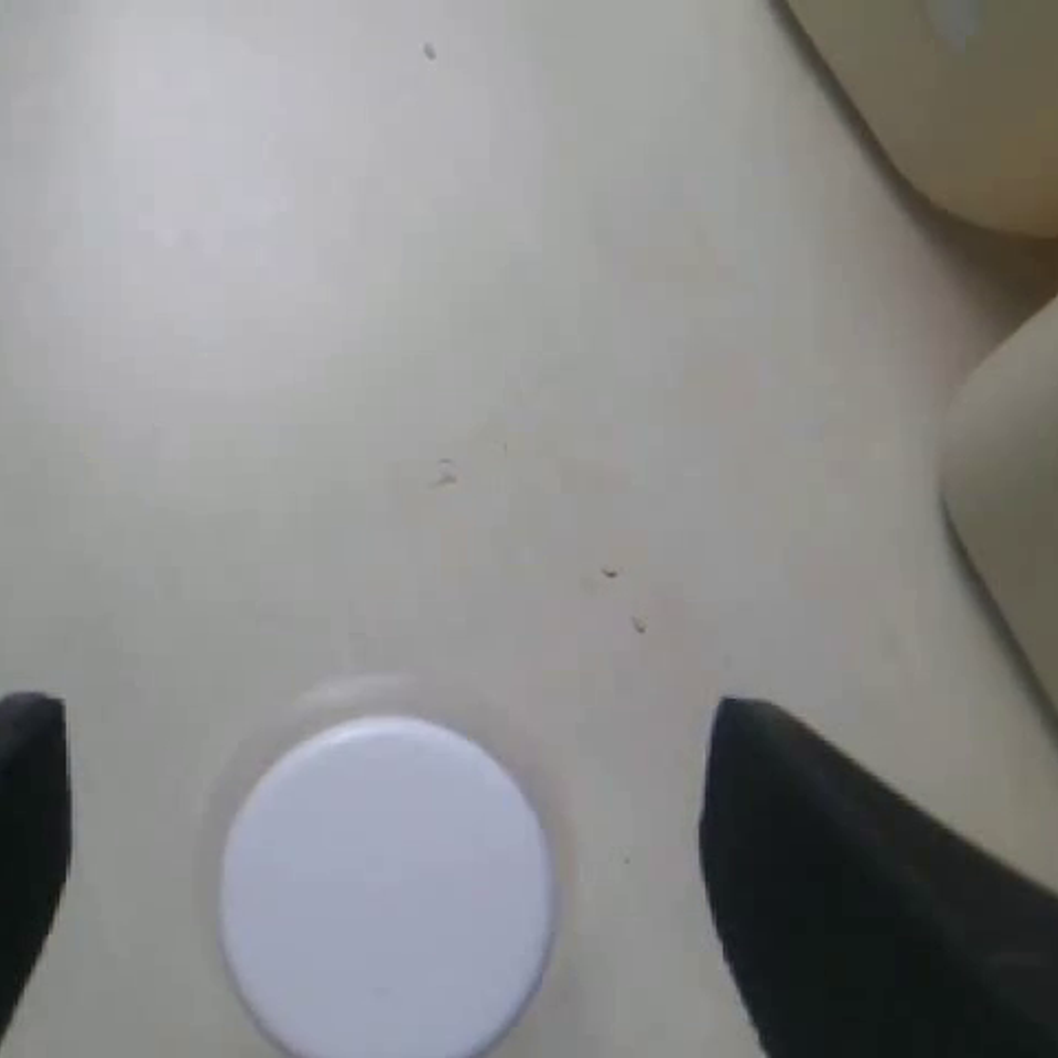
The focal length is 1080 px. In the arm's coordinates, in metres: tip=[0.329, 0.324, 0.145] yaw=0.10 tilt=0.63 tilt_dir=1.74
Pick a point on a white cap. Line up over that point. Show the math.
White cap: pixel (389, 891)
Spot straight below the gripper: (394, 768)
Error right in the image ≈ 0.000 m
Error up in the image ≈ -0.013 m
Image right, in the arm's axes = (cos(yaw), sin(yaw)) = (cos(0.10), sin(0.10)) = (0.995, 0.100)
Image up, in the arm's axes = (-sin(yaw), cos(yaw)) = (-0.100, 0.995)
Move = error right × image right + error up × image up = 0.000 × (0.995, 0.100) + (-0.013) × (-0.100, 0.995) = (0.001, -0.013) m
Target = tip + move = (0.329, 0.324) + (0.001, -0.013) = (0.330, 0.311) m
Distance to move = √(0.001² + (-0.013)²) = 0.013 m
Lined up before moving (within 0.02 m)? 0.013 < 0.02, so yes
